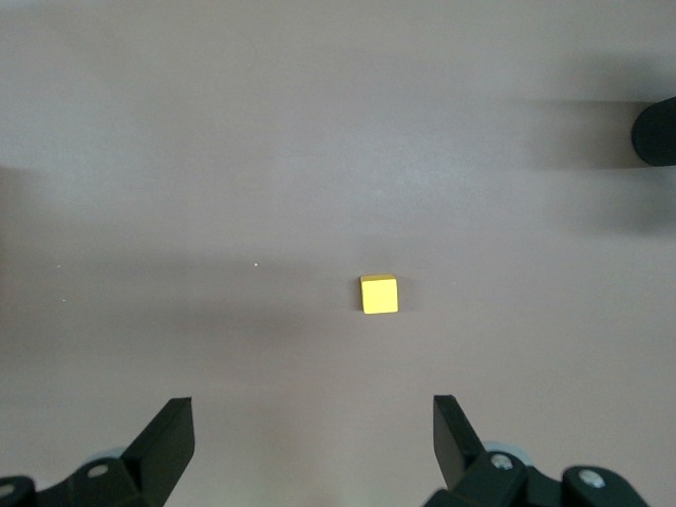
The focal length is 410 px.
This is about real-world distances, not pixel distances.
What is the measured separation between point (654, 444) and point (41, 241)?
3.431 feet

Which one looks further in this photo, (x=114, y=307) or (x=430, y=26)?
(x=114, y=307)

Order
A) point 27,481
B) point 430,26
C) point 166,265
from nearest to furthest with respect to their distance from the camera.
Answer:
point 27,481, point 430,26, point 166,265

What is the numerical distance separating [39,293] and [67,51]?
375 millimetres

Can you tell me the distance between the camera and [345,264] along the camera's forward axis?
64.0cm

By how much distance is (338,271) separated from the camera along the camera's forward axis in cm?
64.1

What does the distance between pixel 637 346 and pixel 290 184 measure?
61.1 centimetres

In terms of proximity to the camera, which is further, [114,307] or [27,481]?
[114,307]

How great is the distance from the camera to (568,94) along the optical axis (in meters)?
0.605

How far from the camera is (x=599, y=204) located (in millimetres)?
625

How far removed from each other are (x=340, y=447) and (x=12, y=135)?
711 mm

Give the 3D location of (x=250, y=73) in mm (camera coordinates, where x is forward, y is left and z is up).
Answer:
(605, 134, 270)

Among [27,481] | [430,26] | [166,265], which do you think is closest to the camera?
[27,481]

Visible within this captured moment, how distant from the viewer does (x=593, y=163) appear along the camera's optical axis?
0.617 m

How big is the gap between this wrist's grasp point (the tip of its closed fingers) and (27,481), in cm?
9.2

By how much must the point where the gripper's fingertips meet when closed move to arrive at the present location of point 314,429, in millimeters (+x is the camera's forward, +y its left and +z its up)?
(509, 33, -228)

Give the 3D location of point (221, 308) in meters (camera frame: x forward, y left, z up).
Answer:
(0.649, 0.190, -0.086)

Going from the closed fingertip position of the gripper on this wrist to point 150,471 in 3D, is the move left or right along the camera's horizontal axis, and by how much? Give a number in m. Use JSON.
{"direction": "left", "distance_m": 0.044}

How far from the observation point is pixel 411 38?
0.598 meters

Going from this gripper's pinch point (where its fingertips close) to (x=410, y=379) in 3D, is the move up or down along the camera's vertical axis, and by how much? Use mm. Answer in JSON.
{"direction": "down", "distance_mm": 142}

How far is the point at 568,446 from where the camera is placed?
2.209 feet

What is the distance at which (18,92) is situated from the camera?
2.001ft

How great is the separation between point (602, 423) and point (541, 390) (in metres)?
0.119

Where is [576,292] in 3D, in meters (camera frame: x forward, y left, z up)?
(0.642, -0.372, -0.058)

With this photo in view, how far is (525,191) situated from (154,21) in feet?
2.002

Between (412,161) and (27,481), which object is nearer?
(27,481)

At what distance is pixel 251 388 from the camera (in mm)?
665
